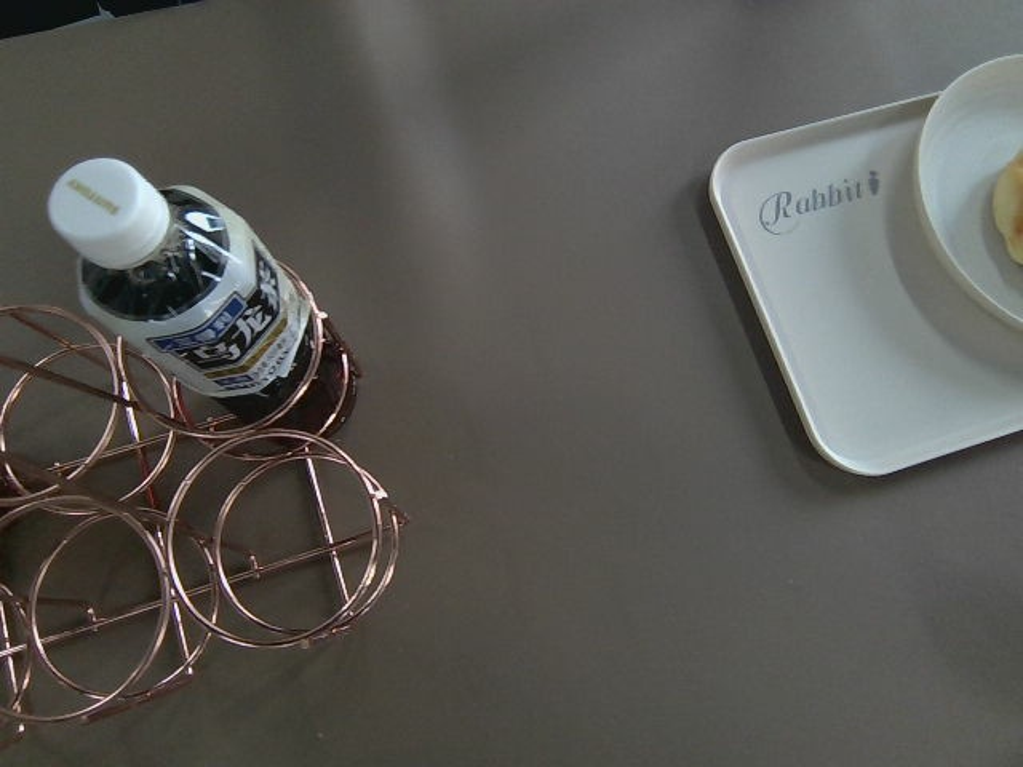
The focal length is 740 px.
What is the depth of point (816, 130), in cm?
47.9
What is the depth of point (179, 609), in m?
0.404
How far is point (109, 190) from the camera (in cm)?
22.6
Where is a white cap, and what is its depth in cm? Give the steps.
Location: (107, 211)
Endpoints: (67, 170), (149, 253)
Size in pixels = sqrt((149 - 67)**2 + (253 - 170)**2) = 117 px
True size ~ 3.5 cm
Distance from the camera = focal length * true size / size in pixels = 740 * 3.5 / 117 = 22.1 cm
